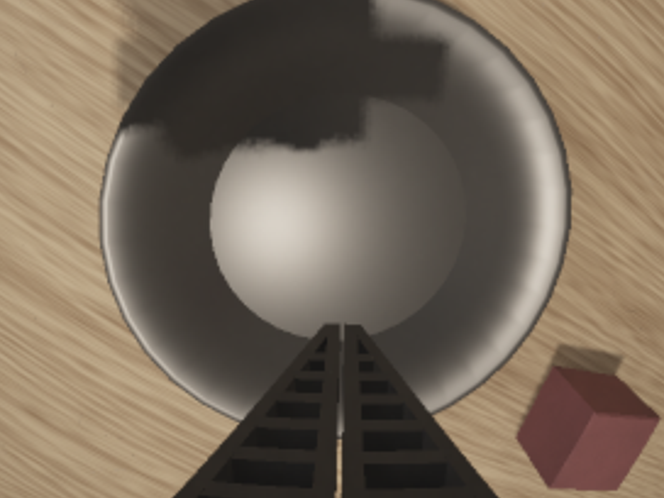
Estimate the distance that separates the cube at <587, 430> and the point at <286, 62>. Answer in centimeters. A rough figure will do. Spell it out.
Eighteen centimetres.
Which is further off, the point at <120, 145> or the point at <203, 445>?
The point at <203, 445>.
How far is the point at <128, 299> from the plate at <335, 196>? Answer in centimeters. A rough figure will do. Spell it out.
Eight centimetres.
Would you say the point at <335, 47> or the cube at <587, 430> is farther from the camera?
The cube at <587, 430>.
camera to the point at <128, 299> distance pls
Answer in centimeters. A rough figure will do. Spell it out.
Eighteen centimetres.
How far does the plate at <335, 196> lie from the point of view of this shot? Answer in centimeters. A rough figure will do. Spell it out.
Nineteen centimetres.
Does the point at <286, 62> sit beyond the 8.1 centimetres mark from the camera? (yes/no)
Yes.
What depth would a depth sensor at the camera report for the point at <321, 316>? Answer in centimeters. A rough figure will do. Spell it out.
Twenty-one centimetres.
